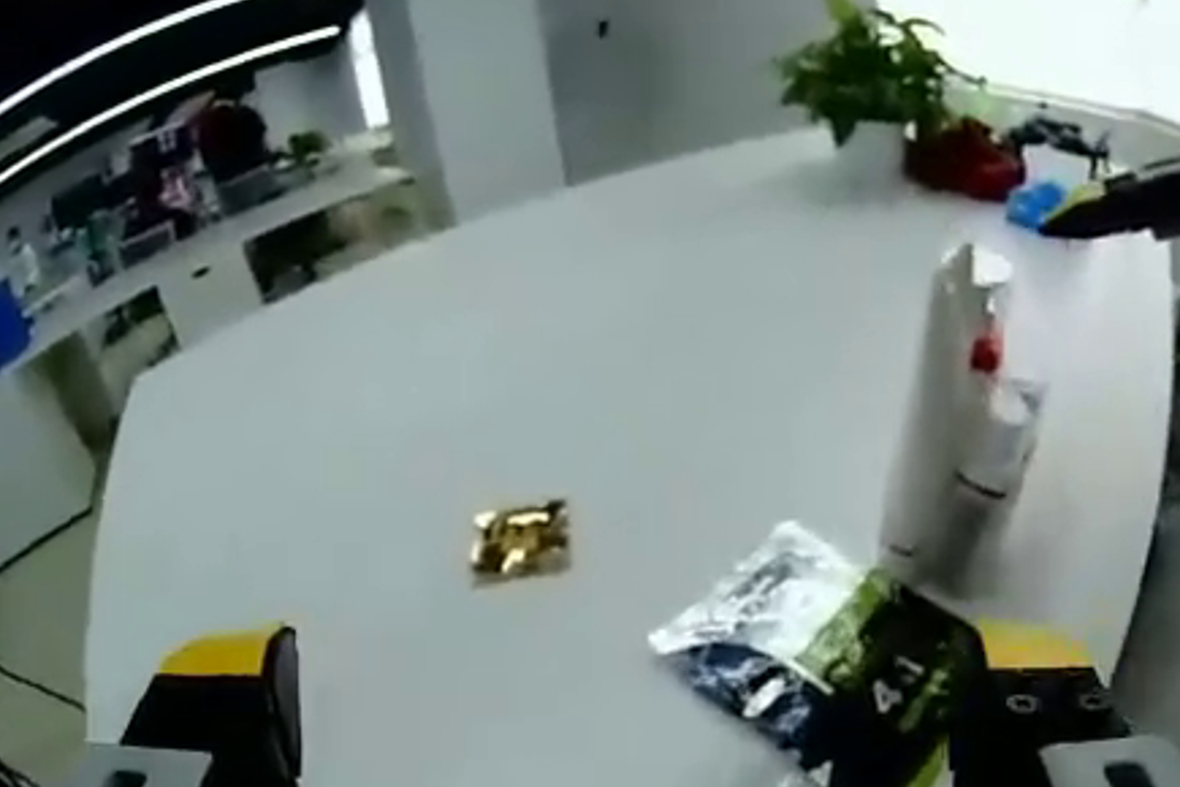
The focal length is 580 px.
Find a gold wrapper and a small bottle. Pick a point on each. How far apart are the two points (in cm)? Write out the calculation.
Gold wrapper: at (524, 535), depth ≈ 36.7 cm
Small bottle: at (1005, 446), depth ≈ 20.8 cm
Difference in the image plane ≈ 23.9 cm
Depth difference = 36.7 − 20.8 = 15.9 cm
Straight-line distance = √(difference in the image plane² + depth difference²) = √(23.9² + 15.9²) = 28.7 cm
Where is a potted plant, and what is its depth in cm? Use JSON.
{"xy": [877, 71], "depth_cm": 84.5}
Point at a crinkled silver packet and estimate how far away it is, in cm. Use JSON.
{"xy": [755, 609], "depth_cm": 28.6}
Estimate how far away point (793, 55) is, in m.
0.941
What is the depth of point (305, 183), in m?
3.035
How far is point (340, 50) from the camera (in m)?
3.947
